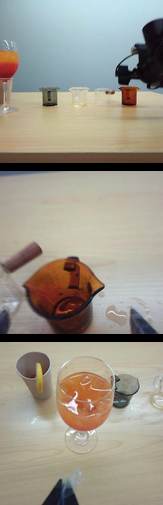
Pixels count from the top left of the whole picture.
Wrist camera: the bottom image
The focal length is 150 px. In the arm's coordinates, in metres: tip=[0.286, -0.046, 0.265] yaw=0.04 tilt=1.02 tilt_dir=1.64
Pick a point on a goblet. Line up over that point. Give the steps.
Goblet: pixel (84, 403)
Going straight down, the gripper lands at: (76, 503)
Error right in the image ≈ 0.013 m
Error up in the image ≈ 0.091 m
Image right, in the arm's axes = (cos(yaw), sin(yaw)) = (cos(0.04), sin(0.04)) = (0.999, 0.040)
Image up, in the arm's axes = (-sin(yaw), cos(yaw)) = (-0.040, 0.999)
Move = error right × image right + error up × image up = 0.013 × (0.999, 0.040) + 0.091 × (-0.040, 0.999) = (0.009, 0.091) m
Goal = tip + move = (0.286, -0.046) + (0.009, 0.091) = (0.295, 0.045) m
Distance to move = √(0.009² + 0.091²) = 0.091 m
Already lined up (within 0.02 m)? 0.091 ≥ 0.02, so no
